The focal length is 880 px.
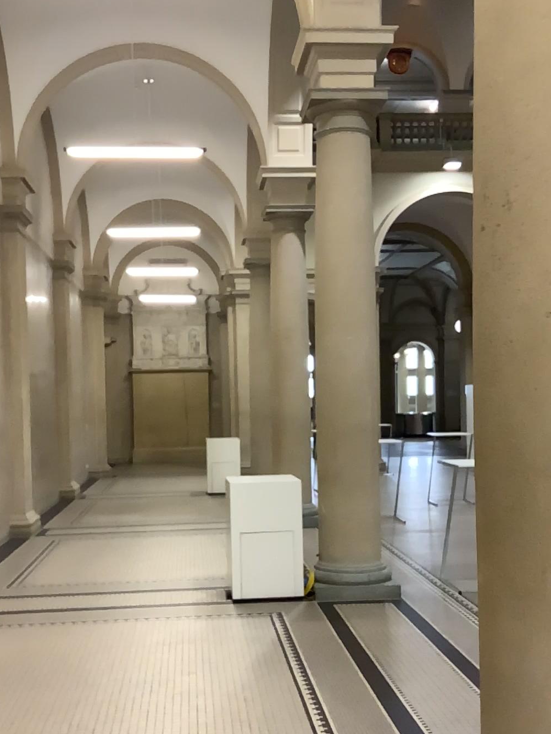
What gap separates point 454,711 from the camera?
443 cm

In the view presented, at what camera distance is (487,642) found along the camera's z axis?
327 cm

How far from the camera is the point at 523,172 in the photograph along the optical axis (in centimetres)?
324

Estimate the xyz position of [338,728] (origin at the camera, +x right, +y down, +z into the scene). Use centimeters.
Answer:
(31, 178, 428)

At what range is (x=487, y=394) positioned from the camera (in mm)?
3318

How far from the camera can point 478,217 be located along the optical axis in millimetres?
3385

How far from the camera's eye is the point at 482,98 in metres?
3.36

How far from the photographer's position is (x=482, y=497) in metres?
3.32

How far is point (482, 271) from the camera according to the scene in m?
3.34

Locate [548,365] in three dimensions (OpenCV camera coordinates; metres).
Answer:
(0.98, 0.00, 3.20)

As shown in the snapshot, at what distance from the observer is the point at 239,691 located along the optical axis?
484 cm
